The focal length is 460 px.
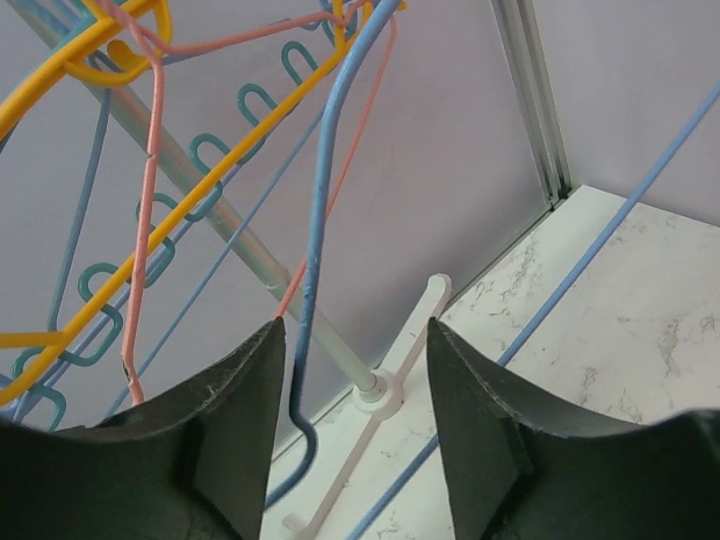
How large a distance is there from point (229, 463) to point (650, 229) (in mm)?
614

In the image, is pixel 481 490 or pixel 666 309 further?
pixel 666 309

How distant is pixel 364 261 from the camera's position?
1.961ft

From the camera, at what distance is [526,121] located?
0.623 metres

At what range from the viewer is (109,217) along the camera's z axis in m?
0.421

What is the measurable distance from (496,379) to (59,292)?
0.443 m

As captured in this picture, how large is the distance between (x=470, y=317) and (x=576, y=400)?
16.8 centimetres

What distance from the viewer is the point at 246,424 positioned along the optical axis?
0.094 meters

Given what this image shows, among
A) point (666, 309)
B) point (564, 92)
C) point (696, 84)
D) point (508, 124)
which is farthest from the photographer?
point (508, 124)

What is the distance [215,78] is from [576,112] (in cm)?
44.4

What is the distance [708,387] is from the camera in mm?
417

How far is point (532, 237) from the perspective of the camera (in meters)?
0.635

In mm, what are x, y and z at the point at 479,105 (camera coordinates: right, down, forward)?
(152, -211, 578)

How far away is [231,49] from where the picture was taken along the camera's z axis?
1.347 ft

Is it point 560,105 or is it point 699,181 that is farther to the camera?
point 560,105

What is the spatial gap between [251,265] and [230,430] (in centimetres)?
29.5

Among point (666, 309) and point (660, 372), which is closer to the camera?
point (660, 372)

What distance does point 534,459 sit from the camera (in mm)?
56

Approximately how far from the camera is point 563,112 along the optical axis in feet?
1.954

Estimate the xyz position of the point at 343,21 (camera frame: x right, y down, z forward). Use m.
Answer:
(-0.012, -0.171, 0.310)

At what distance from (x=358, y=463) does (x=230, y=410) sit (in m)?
0.492

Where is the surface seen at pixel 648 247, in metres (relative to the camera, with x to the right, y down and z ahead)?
(0.347, -0.026, 0.539)

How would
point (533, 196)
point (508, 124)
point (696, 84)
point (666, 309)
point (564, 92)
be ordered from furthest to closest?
point (533, 196)
point (508, 124)
point (564, 92)
point (666, 309)
point (696, 84)
